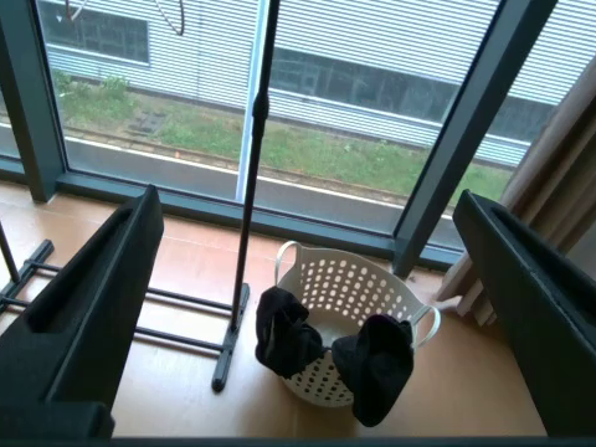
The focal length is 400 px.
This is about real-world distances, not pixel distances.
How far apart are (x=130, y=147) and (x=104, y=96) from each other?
0.722 feet

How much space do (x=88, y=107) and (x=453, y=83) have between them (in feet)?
4.391

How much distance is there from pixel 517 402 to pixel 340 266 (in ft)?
2.390

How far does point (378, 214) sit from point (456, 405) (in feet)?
2.558

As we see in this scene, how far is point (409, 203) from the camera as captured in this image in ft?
5.470

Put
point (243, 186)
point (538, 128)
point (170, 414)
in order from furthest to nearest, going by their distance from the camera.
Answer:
point (243, 186), point (538, 128), point (170, 414)

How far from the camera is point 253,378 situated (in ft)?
4.003

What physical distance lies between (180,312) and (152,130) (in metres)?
0.726

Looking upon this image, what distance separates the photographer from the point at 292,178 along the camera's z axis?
1661 millimetres

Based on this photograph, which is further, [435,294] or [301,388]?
[435,294]

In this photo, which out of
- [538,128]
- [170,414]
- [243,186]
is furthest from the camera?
[243,186]

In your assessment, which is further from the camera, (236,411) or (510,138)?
(510,138)

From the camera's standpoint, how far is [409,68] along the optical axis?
4.399 feet

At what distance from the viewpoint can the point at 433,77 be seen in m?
1.356

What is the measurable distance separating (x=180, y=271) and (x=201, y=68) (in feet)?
2.354

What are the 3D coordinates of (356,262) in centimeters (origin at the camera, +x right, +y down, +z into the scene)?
(18.7, 12.4, 129.5)

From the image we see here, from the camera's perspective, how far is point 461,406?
1291mm

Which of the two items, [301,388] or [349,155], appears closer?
[301,388]

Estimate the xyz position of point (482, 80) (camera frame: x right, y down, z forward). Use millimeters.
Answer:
(557, -434, 1241)

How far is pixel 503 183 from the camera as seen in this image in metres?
1.550

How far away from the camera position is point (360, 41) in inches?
50.89

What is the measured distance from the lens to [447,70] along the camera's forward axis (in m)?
1.339

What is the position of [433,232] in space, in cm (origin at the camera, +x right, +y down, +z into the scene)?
(56.9, 3.9, 171.9)
